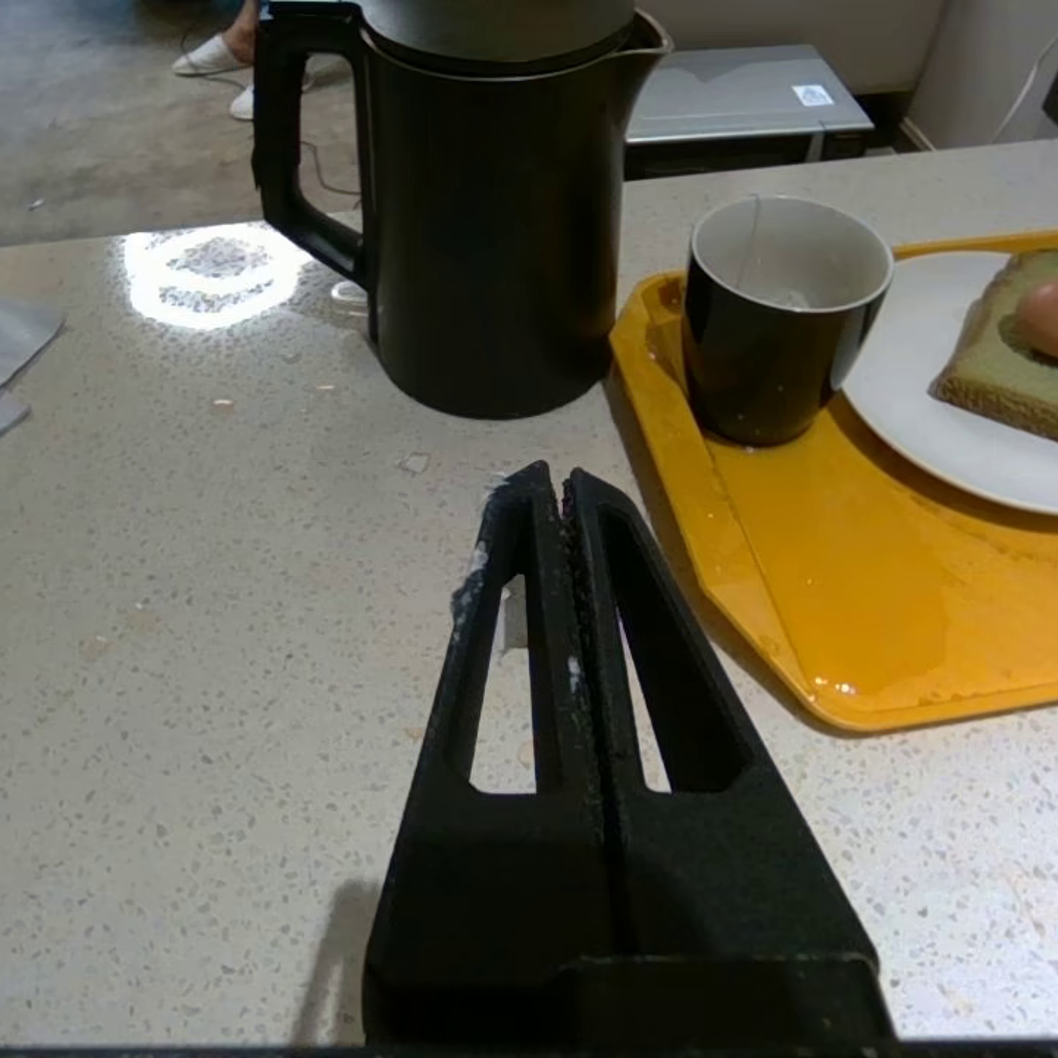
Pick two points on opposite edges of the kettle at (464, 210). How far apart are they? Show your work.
Actual size ≈ 18.2 cm
Opposite edges: (262, 210), (620, 210)
Size in the image = 620 − 262 = 358 px
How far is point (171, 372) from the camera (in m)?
0.522
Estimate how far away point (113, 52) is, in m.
2.518
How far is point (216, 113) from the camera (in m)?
2.304
